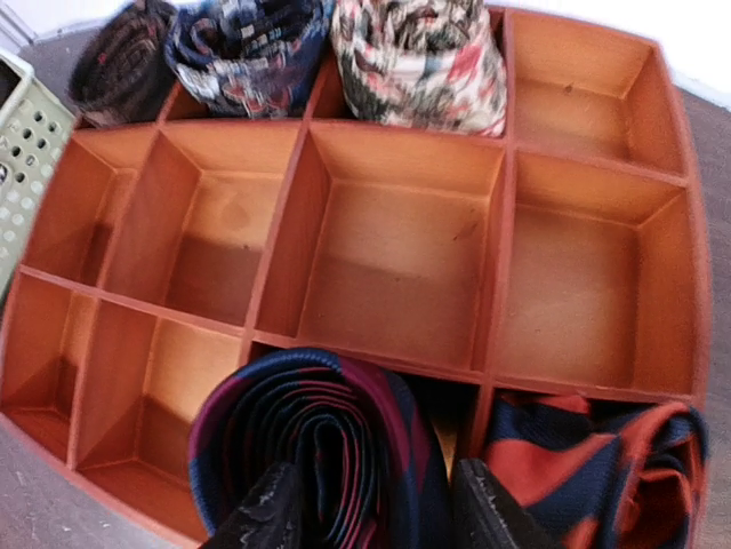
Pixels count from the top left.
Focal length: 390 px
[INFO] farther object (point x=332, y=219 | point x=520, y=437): Point x=332, y=219
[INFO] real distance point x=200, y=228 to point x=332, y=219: 7.5 centimetres
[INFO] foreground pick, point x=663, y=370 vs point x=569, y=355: Point x=663, y=370
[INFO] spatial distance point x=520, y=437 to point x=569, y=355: 6.6 centimetres
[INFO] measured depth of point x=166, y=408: 17.5 centimetres
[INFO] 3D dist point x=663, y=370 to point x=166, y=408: 23.4 centimetres
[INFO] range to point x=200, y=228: 19.6 centimetres
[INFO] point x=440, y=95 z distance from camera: 12.1 centimetres
